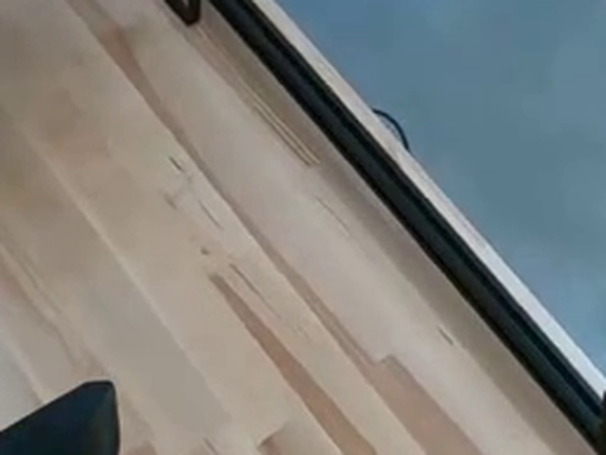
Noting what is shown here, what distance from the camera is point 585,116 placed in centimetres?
174.3

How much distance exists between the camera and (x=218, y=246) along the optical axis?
21.33 inches

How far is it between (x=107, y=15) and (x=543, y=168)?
1.251 m

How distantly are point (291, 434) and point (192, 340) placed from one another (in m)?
0.091

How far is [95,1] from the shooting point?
0.619 metres

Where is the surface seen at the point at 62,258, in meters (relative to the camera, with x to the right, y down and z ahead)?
(-0.164, 0.022, 0.522)

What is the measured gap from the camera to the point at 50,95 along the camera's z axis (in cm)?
57.7

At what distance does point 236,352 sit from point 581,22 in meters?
1.634

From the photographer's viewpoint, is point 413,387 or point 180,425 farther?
point 413,387

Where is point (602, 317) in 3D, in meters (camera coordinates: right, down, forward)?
(0.608, 0.183, 1.532)

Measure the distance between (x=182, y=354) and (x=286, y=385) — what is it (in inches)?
2.84

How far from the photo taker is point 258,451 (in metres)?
0.483

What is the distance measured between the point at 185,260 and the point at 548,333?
0.260m

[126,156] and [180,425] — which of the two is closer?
[180,425]

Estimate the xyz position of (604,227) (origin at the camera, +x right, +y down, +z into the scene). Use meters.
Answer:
(0.644, 0.002, 1.624)

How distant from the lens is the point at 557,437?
512mm

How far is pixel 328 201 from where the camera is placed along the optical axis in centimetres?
56.8

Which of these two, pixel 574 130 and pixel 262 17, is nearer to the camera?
pixel 262 17

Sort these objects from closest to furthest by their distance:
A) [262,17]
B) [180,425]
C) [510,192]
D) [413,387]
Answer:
[180,425]
[413,387]
[262,17]
[510,192]

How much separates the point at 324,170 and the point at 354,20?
1273mm

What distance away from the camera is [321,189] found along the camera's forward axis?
57.2 cm

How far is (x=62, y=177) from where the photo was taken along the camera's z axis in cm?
54.9

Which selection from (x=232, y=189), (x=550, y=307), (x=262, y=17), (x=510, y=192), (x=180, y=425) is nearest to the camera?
(x=180, y=425)
